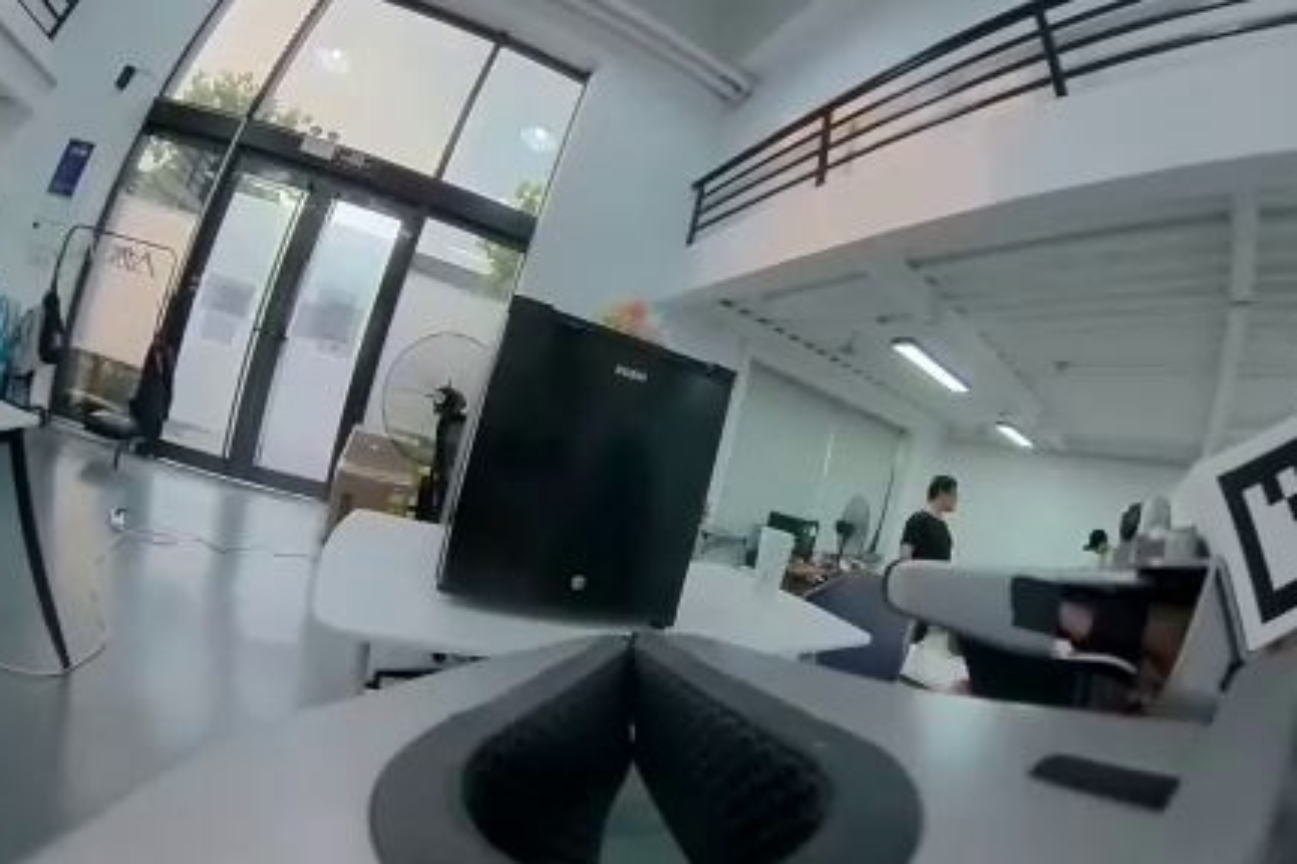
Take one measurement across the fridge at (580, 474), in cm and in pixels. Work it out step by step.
Physical span ≈ 42.2 cm
Edge pixels: (467, 442), (701, 509)
Span in the image = √((701 - 467)² + (509 - 442)²) = 243 px
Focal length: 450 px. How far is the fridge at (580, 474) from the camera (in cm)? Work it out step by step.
Depth = focal length · physical span / span in the image = 450 · 42.2 / 243 = 78.1 cm
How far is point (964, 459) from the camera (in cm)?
572.5
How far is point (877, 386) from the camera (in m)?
5.530
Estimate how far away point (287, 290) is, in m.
3.010
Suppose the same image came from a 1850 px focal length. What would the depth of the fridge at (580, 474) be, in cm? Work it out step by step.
Depth = focal length · physical span / span in the image = 1850 · 42.2 / 243 = 321.3 cm
